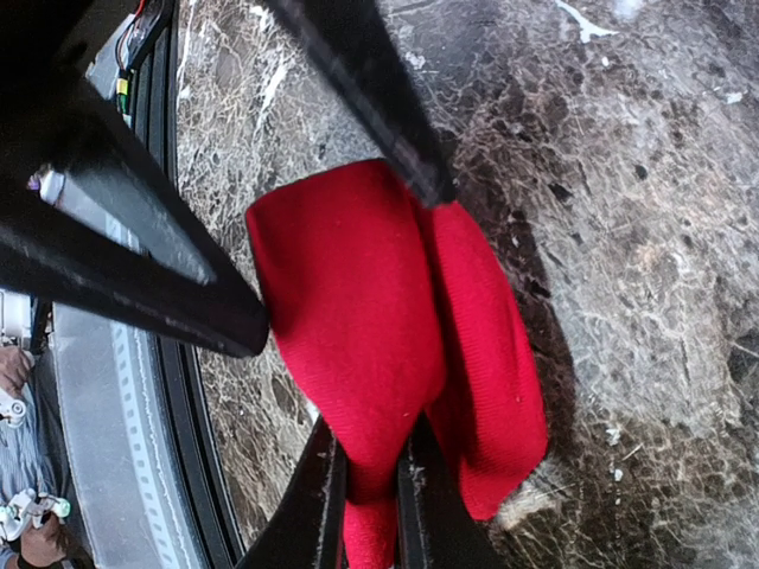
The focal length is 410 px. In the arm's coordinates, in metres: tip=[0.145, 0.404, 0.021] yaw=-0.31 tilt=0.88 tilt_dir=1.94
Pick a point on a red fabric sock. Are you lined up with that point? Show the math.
Red fabric sock: pixel (396, 325)
Going straight down, the gripper lands at: (417, 411)
Offset right in the picture ≈ 0.010 m (as if seen from straight overhead; perspective puts the point's pixel left of the landing spot)
Offset up in the picture ≈ 0.023 m
Picture right, in the arm's axes = (cos(yaw), sin(yaw)) = (cos(-0.31), sin(-0.31)) = (0.952, -0.305)
Picture up, in the arm's axes = (-sin(yaw), cos(yaw)) = (0.305, 0.952)
Move = offset right * picture right + offset up * picture up = 0.010 * (0.952, -0.305) + 0.023 * (0.305, 0.952) = (0.017, 0.019) m
New position = tip + move = (0.145, 0.404) + (0.017, 0.019) = (0.162, 0.423) m
Length of the move = sqrt(0.017^2 + 0.019^2) = 0.025 m
Lined up (within 0.02 m)? 0.025 >= 0.02, so no
